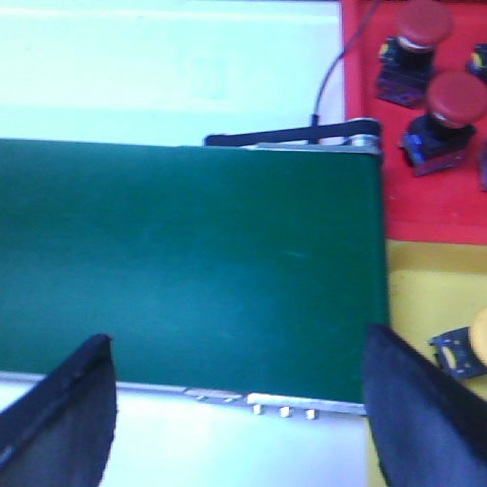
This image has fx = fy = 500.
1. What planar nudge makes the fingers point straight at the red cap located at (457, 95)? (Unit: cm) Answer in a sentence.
To face the red cap located at (457, 95) head-on, the hand should translate 13.6 cm right and 4.0 cm up.
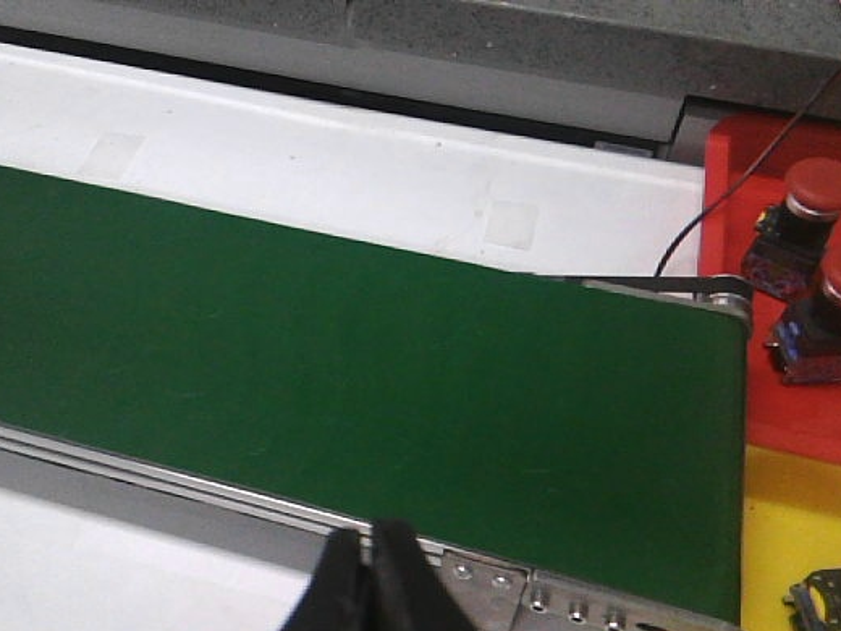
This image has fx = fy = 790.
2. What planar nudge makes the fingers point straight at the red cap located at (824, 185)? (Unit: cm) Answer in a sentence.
To face the red cap located at (824, 185) head-on, the hand should translate 23.1 cm right and 1.5 cm up.
